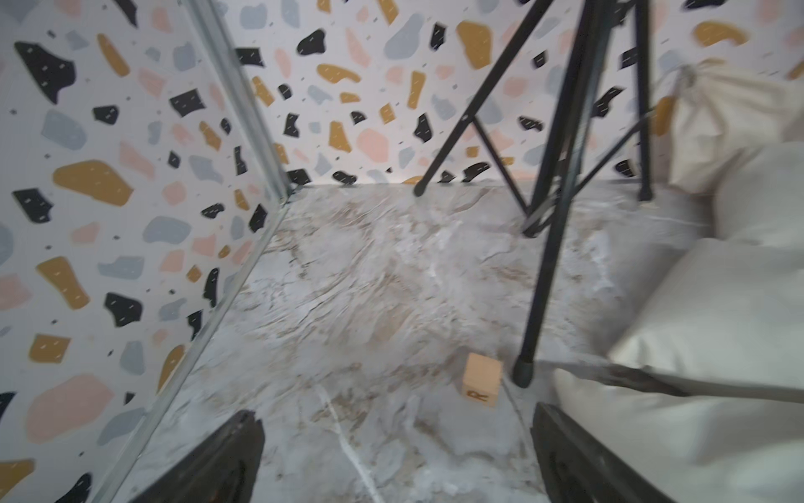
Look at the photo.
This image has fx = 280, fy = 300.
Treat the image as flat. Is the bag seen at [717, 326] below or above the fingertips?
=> Above
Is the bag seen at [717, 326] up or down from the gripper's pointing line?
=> Down
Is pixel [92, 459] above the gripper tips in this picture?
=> No
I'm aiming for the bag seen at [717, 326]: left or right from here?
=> Right
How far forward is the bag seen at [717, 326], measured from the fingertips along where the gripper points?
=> 10.4 cm
